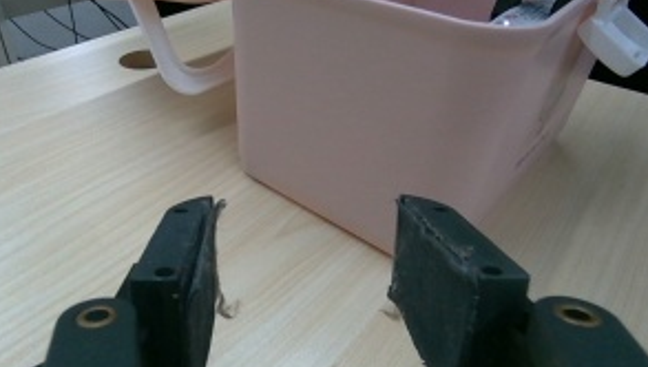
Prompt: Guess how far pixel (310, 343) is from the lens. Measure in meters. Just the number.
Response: 0.208

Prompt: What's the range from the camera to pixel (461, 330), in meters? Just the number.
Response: 0.078

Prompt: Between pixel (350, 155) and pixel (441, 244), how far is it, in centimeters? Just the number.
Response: 15.5

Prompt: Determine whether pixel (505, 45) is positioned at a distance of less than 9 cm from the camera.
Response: No.

